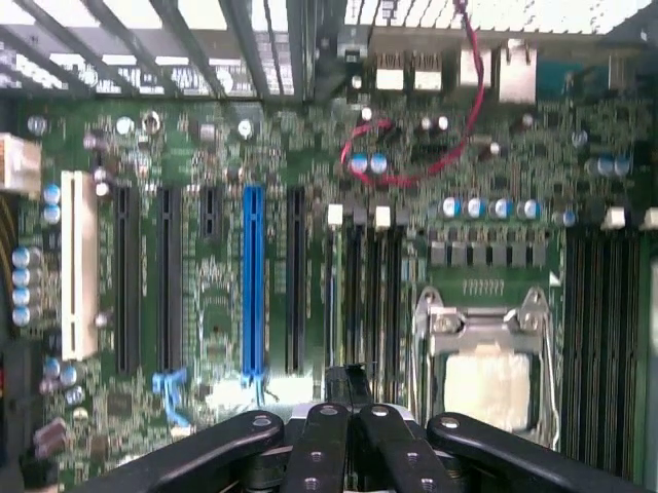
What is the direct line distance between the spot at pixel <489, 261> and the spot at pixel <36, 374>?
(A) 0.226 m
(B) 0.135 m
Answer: (A)
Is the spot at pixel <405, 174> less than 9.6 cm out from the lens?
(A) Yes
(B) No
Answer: (B)
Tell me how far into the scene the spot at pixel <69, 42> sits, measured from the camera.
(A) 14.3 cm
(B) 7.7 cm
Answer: (A)
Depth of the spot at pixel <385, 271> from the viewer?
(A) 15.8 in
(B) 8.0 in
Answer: (B)
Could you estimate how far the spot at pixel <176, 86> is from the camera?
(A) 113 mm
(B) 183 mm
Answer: (B)
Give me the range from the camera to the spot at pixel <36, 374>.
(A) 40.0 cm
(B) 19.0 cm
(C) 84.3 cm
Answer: (B)
